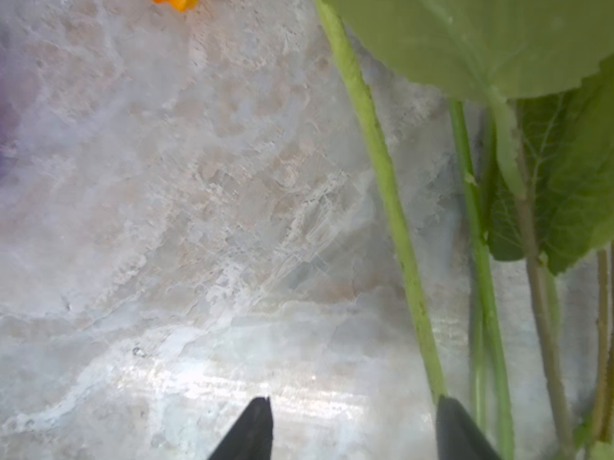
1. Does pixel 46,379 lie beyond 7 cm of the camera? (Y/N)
Y
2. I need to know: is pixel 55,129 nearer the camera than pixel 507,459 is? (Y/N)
N
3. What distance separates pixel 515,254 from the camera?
approx. 10.6 cm
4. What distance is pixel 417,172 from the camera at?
approx. 13.4 cm
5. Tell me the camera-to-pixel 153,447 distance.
approx. 16.1 cm
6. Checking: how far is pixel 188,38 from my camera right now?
approx. 14.5 cm
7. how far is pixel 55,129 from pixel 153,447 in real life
approx. 12.9 cm
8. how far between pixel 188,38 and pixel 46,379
approx. 14.4 cm
